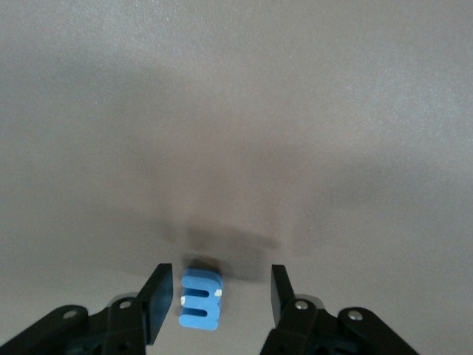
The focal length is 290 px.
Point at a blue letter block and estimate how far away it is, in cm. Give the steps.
Location: (202, 285)
Edges: (181, 297), (219, 301)
Span in the image = √((219 − 181)² + (301 − 297)²) = 38 px
Actual span ≈ 2.2 cm
Distance from the camera = focal length × actual span / span in the image = 290 × 2.2 / 38 = 16.8 cm
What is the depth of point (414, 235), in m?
0.158
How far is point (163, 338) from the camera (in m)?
0.187
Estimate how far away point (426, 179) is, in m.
0.149
